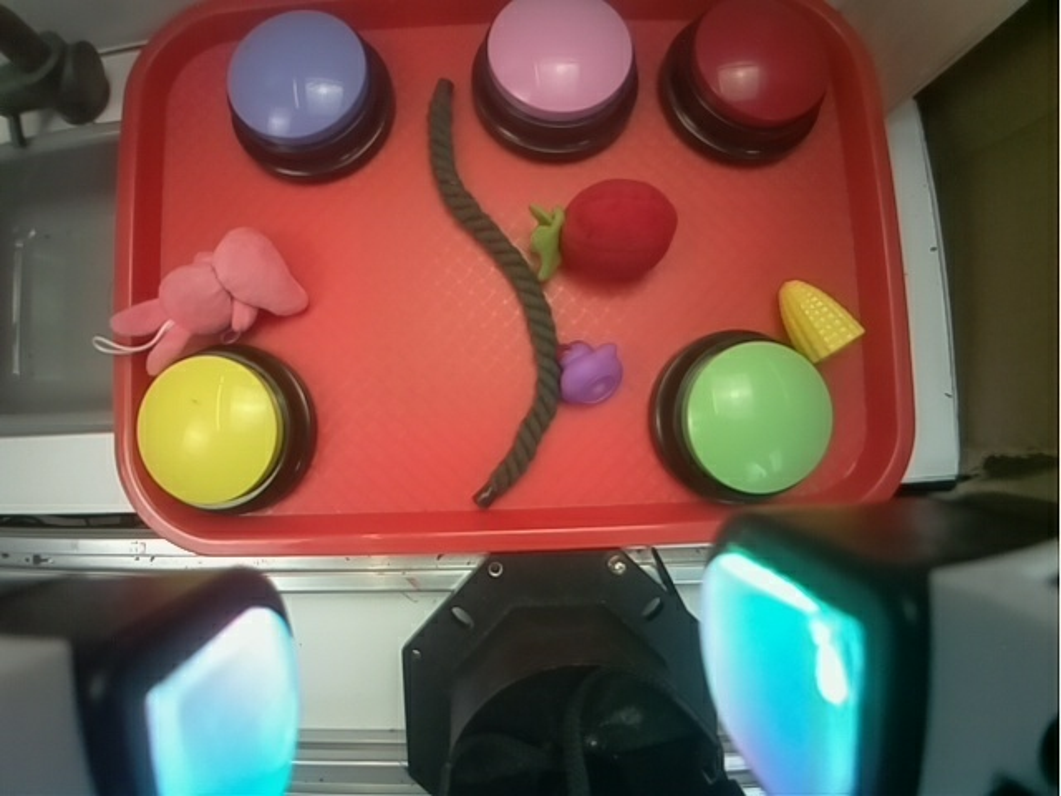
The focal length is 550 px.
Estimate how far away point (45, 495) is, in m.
0.281
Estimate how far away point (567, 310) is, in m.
0.286
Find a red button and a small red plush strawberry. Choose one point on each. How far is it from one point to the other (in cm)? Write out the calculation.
Red button: at (760, 63), depth ≈ 25.6 cm
Small red plush strawberry: at (617, 229), depth ≈ 24.4 cm
Gap in the image plane ≈ 11.6 cm
Depth gap = 25.6 − 24.4 = 1.2 cm
Distance = √(gap in the image plane² + depth gap²) = √(11.6² + 1.2²) = 11.7 cm
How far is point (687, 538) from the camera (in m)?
0.271
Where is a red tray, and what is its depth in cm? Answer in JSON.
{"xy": [398, 332], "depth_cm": 28.5}
